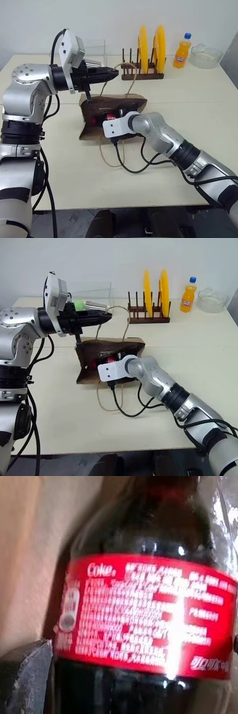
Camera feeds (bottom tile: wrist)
Of the spot at column 182, row 480 and the small Coke bottle at column 138, row 644, the one with the larger depth is the spot at column 182, row 480.
The range from the camera to the spot at column 169, row 479 is 0.11 metres.
The spot at column 194, row 622 sits 0.09 metres from the camera.
From the lens, the spot at column 29, row 574 is about 0.11 metres away.
The spot at column 142, row 592 has a depth from the camera of 0.09 metres.
